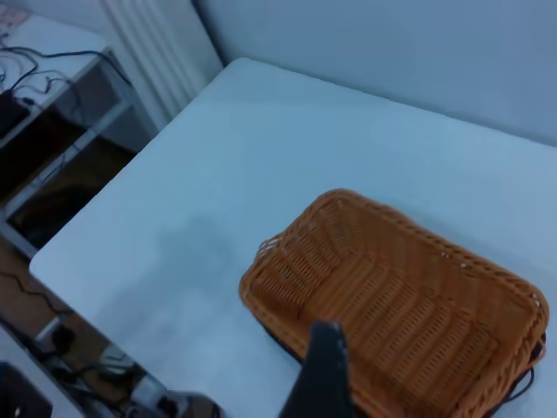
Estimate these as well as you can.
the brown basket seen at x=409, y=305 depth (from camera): 64.9 cm
